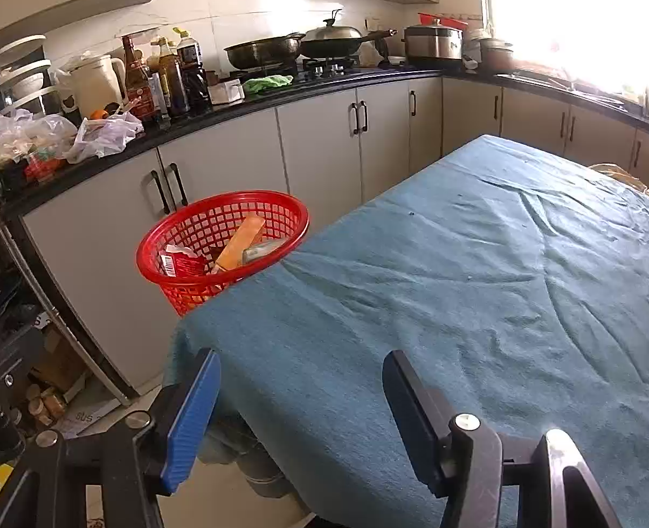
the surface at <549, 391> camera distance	18.0 cm
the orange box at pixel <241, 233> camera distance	40.6 cm
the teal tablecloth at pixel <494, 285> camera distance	26.8 cm
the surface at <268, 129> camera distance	94.6 cm
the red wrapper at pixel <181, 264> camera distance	41.8 cm
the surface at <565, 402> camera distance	16.9 cm
